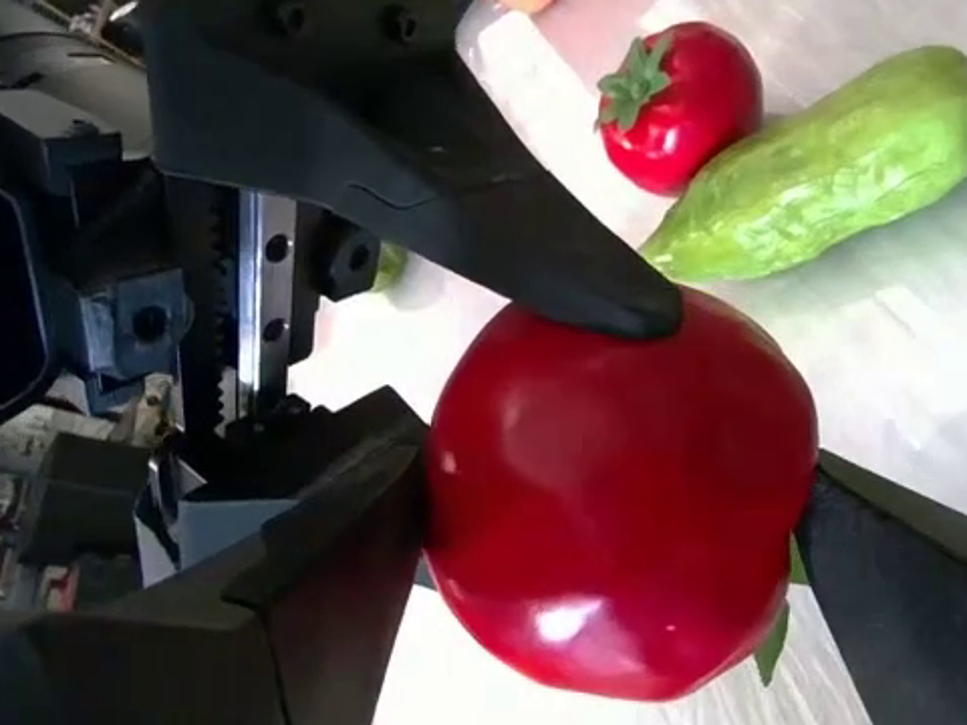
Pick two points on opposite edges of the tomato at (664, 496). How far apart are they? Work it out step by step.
Real span ≈ 5.5 cm
Edge pixels: (427, 449), (797, 523)
Apparent span = √((797 − 427)² + (523 − 449)²) = 377 px
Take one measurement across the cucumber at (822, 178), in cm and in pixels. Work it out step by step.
Real span ≈ 4.6 cm
Edge pixels: (787, 117), (854, 234)
Apparent span = √((854 − 787)² + (234 − 117)²) = 135 px
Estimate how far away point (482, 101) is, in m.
0.116
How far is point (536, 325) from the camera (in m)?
0.094
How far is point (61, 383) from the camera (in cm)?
12.6
